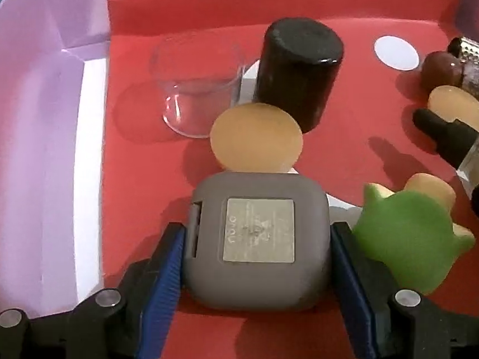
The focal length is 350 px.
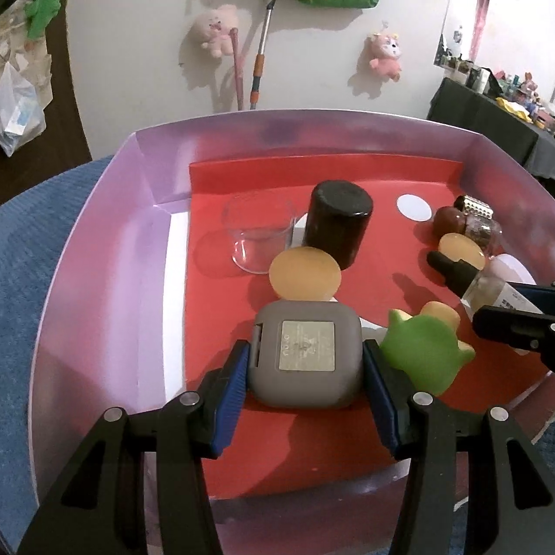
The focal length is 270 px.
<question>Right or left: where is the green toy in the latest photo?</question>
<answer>right</answer>
